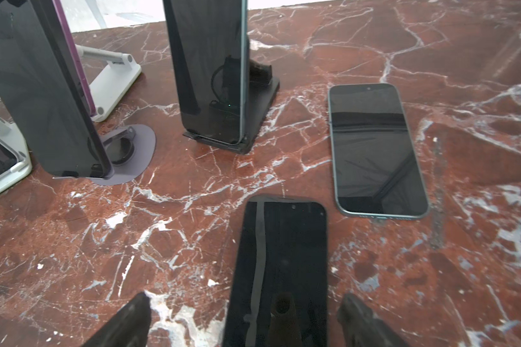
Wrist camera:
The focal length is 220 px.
Which side of the round grey-based stand seen at (129, 170) would you tap to send it away from the middle of the picture, right or left?
A: right B: left
A

To bring the white stand seen at (109, 86) to the middle of the view, should the image content be dragged left or right?
A: right B: left
A

